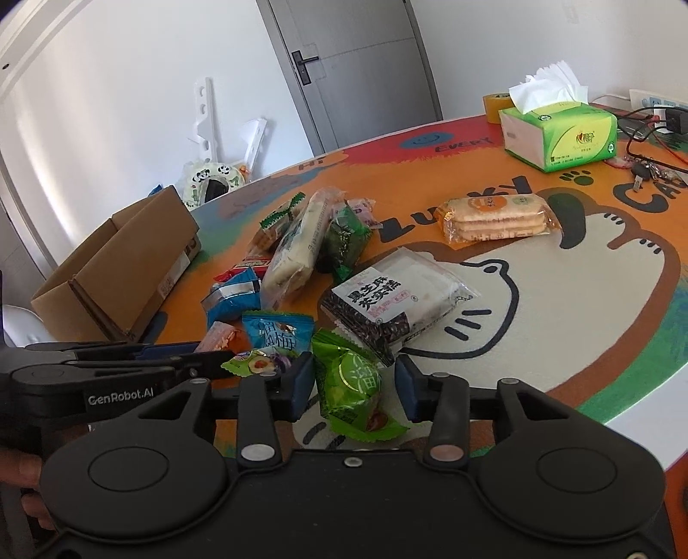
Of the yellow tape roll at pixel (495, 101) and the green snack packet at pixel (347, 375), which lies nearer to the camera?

The green snack packet.

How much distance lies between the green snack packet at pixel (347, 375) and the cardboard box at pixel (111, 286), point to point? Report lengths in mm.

259 mm.

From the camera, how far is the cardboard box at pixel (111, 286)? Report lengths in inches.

10 in.

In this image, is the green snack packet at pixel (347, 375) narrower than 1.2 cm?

No.

